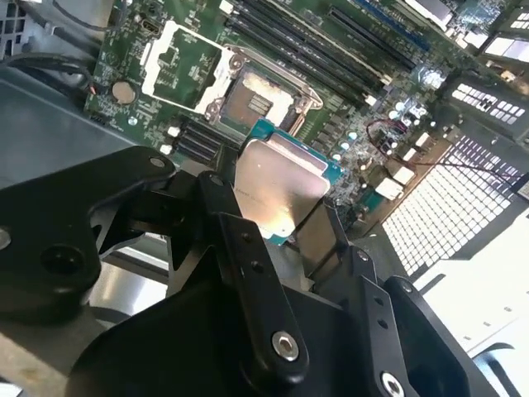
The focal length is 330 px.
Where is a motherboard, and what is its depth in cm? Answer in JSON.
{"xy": [192, 70], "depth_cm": 29.2}
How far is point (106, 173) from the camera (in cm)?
8.9
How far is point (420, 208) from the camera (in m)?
0.293
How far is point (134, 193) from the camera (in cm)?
9.2
